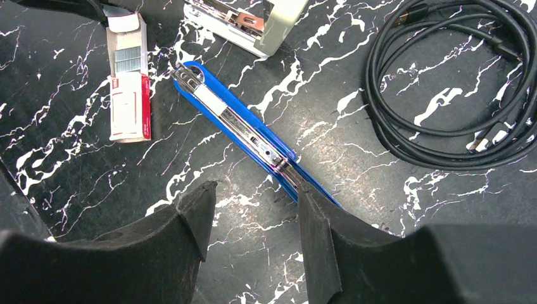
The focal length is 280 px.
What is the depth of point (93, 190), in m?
0.299
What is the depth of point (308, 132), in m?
0.271
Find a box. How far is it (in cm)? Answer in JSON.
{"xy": [125, 30], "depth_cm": 28.8}
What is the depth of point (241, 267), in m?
0.277
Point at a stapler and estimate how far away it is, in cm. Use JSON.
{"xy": [254, 26], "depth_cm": 23.6}
